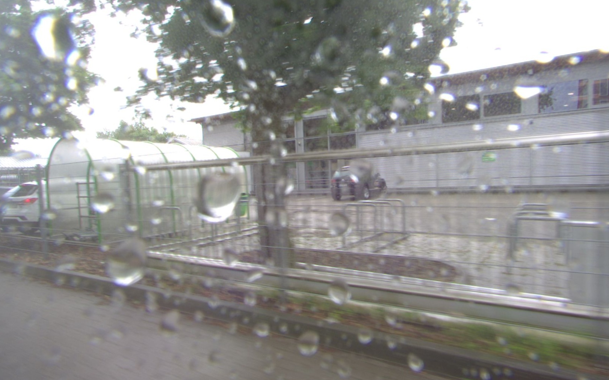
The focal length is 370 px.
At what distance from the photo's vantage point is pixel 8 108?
8.64 m

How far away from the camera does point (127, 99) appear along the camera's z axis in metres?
4.25

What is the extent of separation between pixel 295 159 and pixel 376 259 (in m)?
2.82

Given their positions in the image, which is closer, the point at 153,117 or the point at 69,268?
the point at 153,117

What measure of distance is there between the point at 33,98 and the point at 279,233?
855cm

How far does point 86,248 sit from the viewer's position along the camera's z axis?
737 centimetres

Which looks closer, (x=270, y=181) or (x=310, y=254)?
(x=270, y=181)

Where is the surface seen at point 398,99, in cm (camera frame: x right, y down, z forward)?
(88, -82, 347)

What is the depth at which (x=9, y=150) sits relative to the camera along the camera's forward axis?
9.41 m

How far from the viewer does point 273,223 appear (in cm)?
417

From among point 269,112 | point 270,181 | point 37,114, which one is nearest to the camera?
point 270,181

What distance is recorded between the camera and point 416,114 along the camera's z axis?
209 inches

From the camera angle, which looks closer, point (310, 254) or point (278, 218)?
point (278, 218)

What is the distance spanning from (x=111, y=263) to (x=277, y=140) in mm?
3371

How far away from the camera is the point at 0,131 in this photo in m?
8.53

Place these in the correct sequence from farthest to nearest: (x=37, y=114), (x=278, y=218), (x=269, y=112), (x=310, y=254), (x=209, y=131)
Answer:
(x=209, y=131) → (x=37, y=114) → (x=310, y=254) → (x=269, y=112) → (x=278, y=218)

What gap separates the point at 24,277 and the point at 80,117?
574 cm

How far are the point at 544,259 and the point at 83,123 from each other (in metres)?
11.4

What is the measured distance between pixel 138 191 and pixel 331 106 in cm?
273

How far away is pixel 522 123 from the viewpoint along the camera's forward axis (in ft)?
66.2

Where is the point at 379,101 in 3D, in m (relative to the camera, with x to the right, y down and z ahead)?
(0.74, -0.83, 3.61)

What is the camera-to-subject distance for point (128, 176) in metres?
4.96

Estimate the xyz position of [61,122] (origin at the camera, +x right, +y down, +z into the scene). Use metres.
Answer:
(-6.04, -1.61, 9.29)
